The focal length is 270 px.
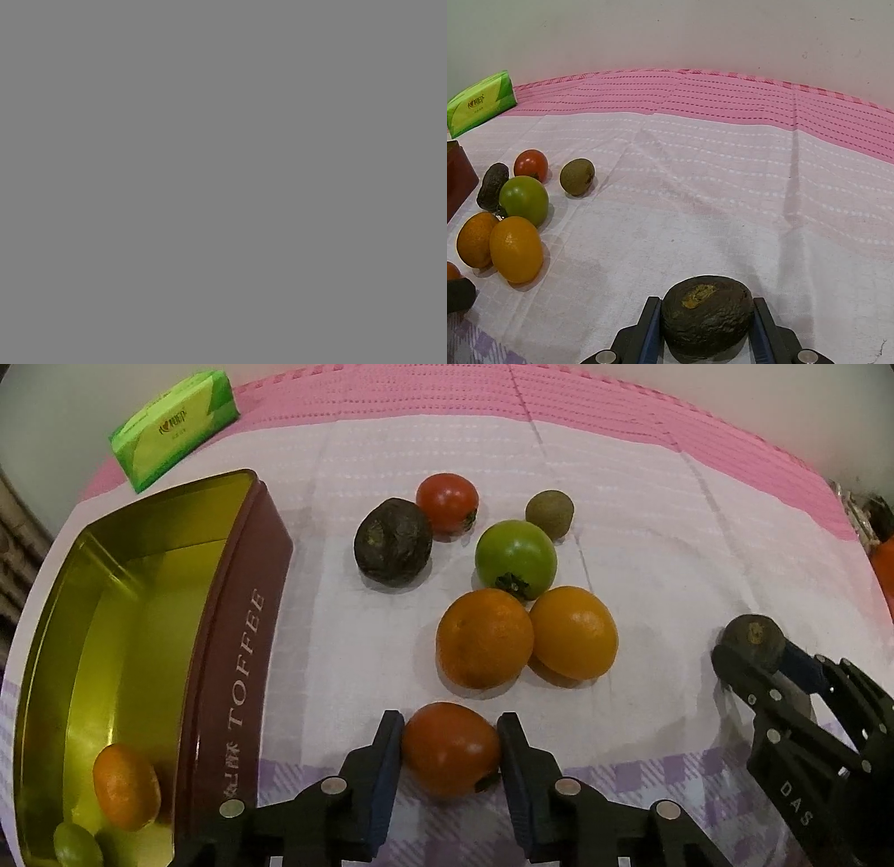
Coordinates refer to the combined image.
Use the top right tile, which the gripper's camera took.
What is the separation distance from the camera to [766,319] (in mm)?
88

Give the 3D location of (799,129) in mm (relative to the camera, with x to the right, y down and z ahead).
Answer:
(121, -55, 239)

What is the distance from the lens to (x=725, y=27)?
1.098ft

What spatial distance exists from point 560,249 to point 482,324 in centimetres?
7.0

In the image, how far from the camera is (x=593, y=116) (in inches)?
11.66

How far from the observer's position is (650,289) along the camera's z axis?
0.418 ft

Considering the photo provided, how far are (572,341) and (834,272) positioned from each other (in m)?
0.14

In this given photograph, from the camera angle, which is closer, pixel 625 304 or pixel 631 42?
pixel 625 304

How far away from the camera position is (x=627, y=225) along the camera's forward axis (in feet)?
0.53

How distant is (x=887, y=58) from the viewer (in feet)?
0.85

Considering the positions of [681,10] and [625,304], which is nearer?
[625,304]

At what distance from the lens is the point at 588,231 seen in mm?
162

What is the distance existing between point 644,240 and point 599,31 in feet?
1.27

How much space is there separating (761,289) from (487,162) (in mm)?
301

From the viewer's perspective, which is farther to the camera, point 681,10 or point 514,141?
point 681,10

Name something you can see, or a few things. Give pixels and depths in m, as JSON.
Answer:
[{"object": "dark wrinkled avocado", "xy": [706, 319], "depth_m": 0.090}]

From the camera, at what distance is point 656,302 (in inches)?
4.11

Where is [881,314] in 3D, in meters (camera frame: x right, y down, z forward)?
(0.108, 0.063, 0.097)
